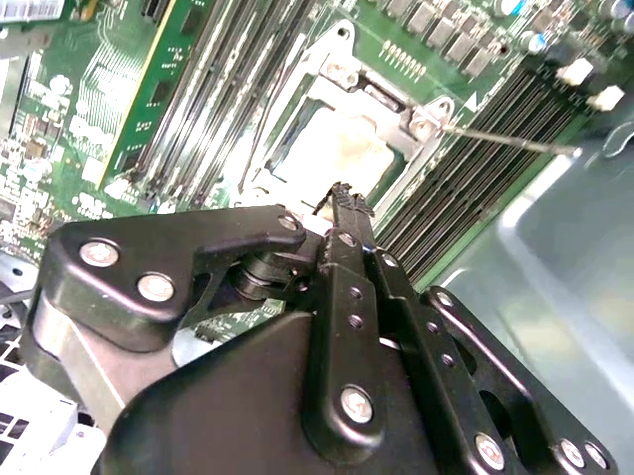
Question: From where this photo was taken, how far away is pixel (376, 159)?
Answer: 18.3 centimetres.

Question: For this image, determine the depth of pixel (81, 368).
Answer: 6.5 centimetres.

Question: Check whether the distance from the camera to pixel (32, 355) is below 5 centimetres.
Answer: No.

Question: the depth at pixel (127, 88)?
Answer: 17.1 centimetres.

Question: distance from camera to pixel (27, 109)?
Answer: 17.5 centimetres.

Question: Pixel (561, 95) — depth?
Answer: 17.1 centimetres.

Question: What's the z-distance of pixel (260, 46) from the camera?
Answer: 16.2 centimetres.

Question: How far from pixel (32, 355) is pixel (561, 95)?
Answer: 20.7 centimetres.

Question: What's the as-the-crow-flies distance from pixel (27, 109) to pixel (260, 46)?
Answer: 11.0 centimetres.

